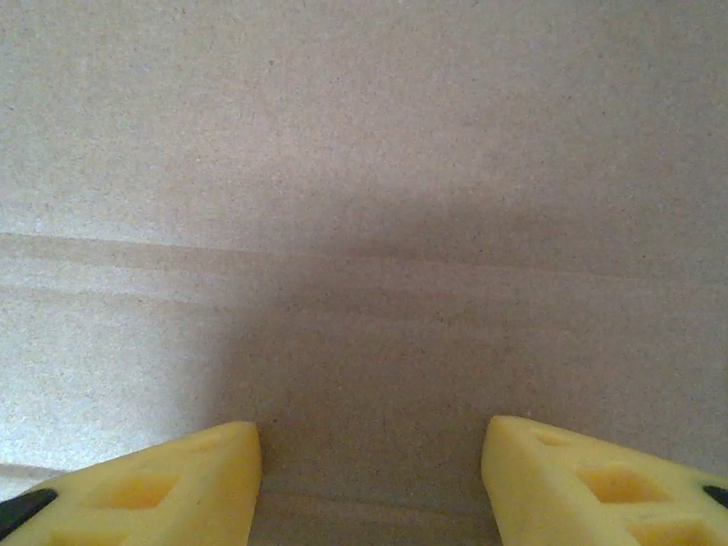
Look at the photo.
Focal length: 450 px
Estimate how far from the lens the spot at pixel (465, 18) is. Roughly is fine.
0.09 m.
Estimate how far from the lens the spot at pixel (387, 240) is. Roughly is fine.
0.09 m.
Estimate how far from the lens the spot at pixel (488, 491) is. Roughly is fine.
0.09 m.
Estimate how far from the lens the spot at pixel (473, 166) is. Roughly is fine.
0.09 m.
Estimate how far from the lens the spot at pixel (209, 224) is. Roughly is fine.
0.09 m.
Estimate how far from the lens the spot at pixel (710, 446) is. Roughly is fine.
0.09 m.
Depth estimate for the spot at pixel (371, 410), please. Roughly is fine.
0.09 m.
